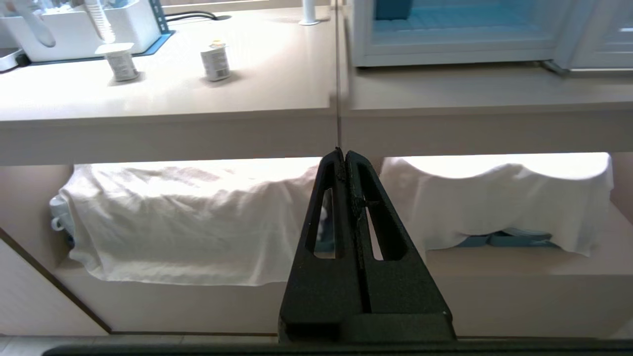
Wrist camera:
Operator: Is the camera more than 59 cm away from point (156, 333)?
Robot: Yes.
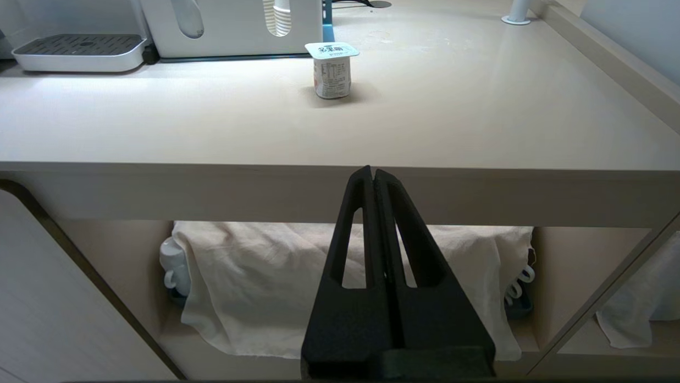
Operator: Is the camera more than 30 cm away from point (16, 27)?
Robot: Yes.
